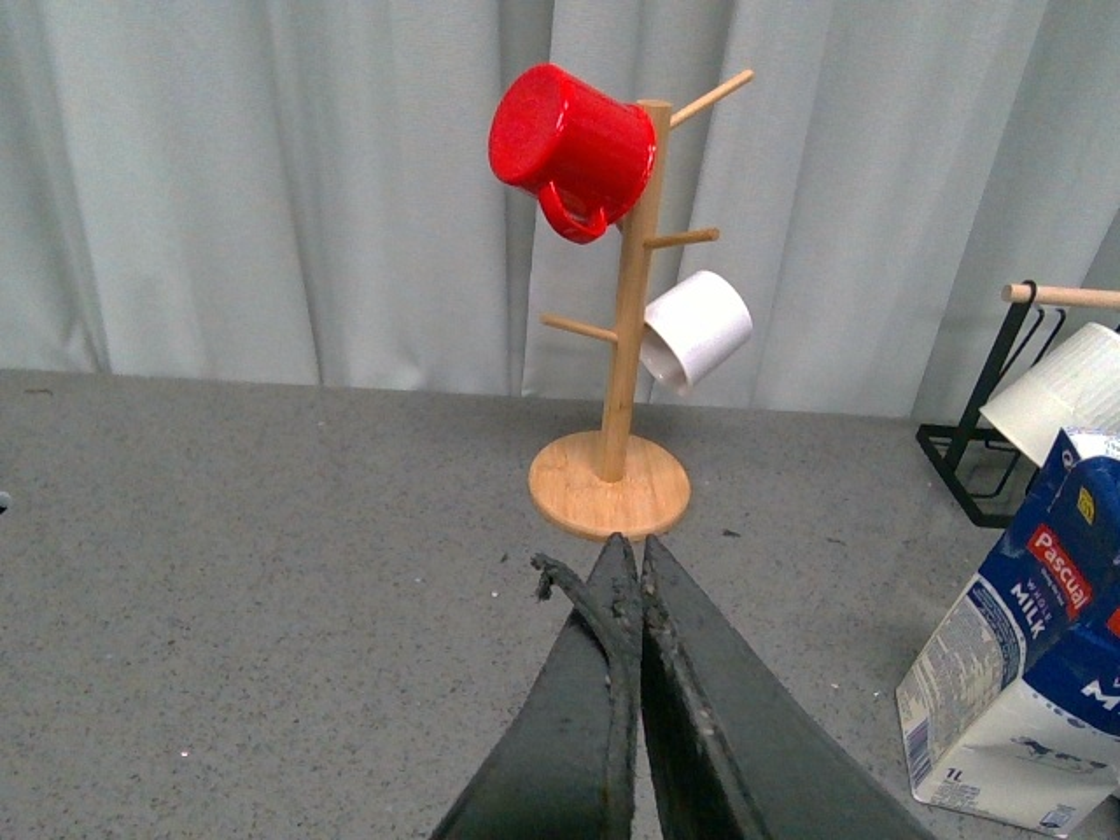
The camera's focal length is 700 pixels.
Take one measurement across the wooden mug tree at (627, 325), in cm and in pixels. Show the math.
Actual size: about 29.2 cm
Endpoints: (596, 537), (661, 103)
Size in pixels = sqrt((661 - 596)^2 + (537 - 103)^2) = 439 px
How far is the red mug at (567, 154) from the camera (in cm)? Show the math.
Actual size: about 9.2 cm
Endpoints: (494, 118), (641, 191)
Size in pixels = sqrt((641 - 494)^2 + (191 - 118)^2) = 164 px
Depth = focal length * actual size / size in pixels = 700 * 9.2 / 164 = 39.3 cm
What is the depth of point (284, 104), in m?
0.55
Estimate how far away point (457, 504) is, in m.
0.54
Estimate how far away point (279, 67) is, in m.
0.54
